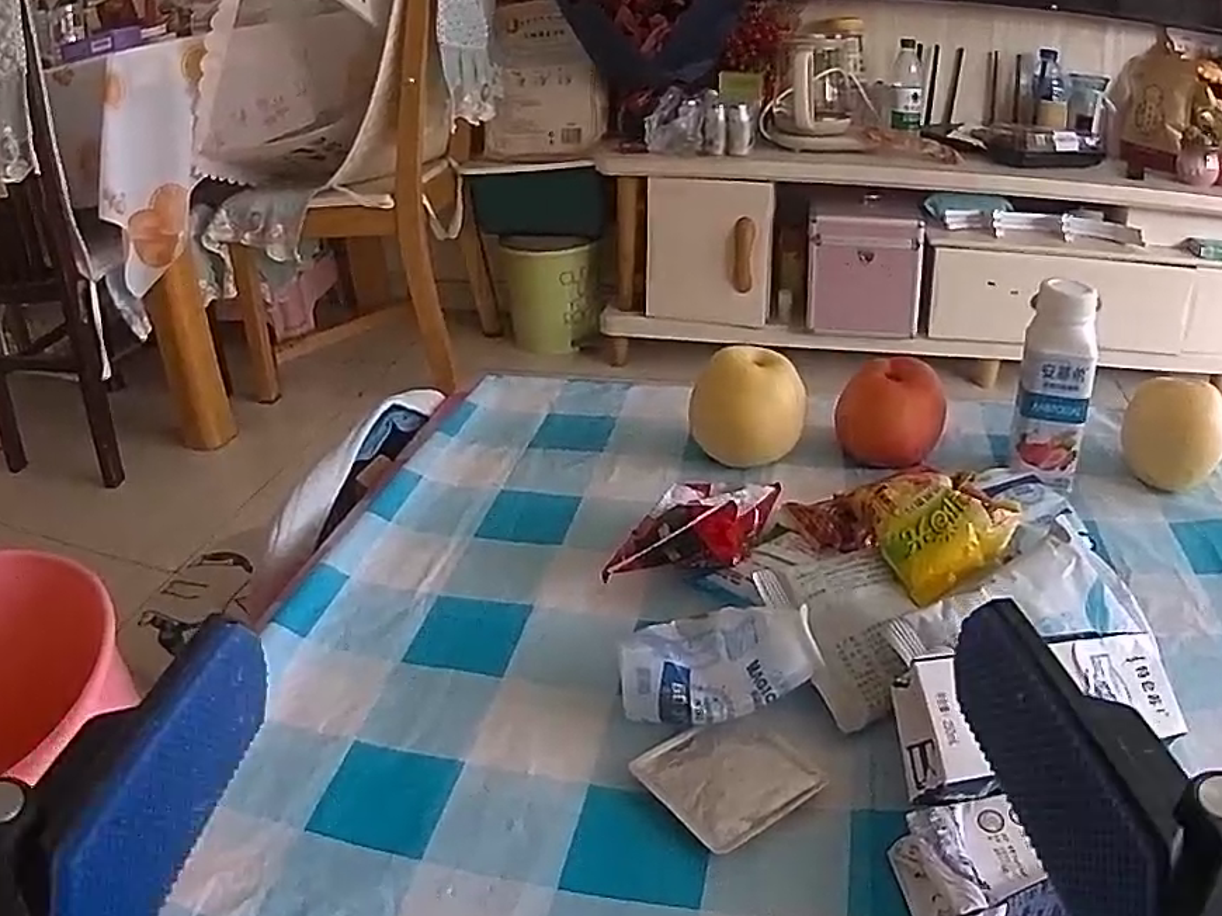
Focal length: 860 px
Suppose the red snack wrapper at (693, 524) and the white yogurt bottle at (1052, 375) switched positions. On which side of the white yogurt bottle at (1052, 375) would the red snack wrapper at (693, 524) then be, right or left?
Right.
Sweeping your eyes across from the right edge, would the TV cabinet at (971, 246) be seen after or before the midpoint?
Before.
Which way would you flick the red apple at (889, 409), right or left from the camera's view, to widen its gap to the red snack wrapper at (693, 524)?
Right.
